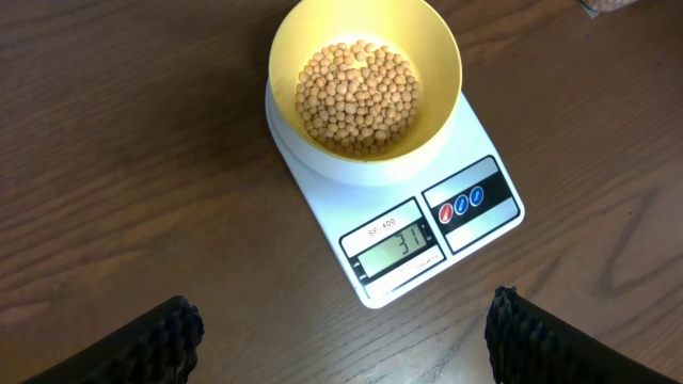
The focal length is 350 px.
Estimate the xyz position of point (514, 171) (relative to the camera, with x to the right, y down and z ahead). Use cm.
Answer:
(14.8, -1.9, 29.9)

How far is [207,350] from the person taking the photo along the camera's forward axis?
25.8cm

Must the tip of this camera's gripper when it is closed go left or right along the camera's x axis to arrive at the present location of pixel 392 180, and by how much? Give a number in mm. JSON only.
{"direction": "right", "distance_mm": 35}

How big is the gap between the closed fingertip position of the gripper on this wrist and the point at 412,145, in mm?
154

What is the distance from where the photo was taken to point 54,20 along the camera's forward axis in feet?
0.933

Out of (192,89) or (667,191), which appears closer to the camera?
(192,89)

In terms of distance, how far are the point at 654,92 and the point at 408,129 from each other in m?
0.262

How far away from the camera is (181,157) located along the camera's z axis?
277mm

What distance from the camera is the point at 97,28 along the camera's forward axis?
286mm

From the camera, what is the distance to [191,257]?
0.874ft

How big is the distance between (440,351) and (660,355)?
18.8 centimetres

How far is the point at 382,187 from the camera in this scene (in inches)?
10.35

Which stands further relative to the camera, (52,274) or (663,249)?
(663,249)

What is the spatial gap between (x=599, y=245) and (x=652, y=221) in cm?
5.7

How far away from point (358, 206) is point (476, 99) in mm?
148

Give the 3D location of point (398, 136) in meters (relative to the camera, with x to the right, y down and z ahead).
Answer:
(0.038, -0.040, 0.245)

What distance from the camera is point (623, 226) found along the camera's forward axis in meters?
0.300

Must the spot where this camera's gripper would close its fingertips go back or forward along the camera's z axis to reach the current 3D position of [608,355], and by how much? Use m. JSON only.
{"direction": "back", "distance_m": 0.034}

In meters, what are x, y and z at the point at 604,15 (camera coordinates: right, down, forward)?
(0.250, -0.170, 0.329)

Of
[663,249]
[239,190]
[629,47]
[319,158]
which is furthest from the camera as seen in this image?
[629,47]

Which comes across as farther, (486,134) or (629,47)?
(629,47)

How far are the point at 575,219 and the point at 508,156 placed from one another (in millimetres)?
79

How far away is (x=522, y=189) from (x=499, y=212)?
0.136 ft

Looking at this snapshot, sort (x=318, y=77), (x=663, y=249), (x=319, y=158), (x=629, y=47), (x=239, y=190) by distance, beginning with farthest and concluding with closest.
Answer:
(x=629, y=47), (x=663, y=249), (x=239, y=190), (x=318, y=77), (x=319, y=158)

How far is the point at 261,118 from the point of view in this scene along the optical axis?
0.941 ft

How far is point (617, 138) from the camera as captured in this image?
1.024 feet

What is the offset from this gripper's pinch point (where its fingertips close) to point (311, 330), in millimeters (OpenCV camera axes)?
(-25, 72, 171)
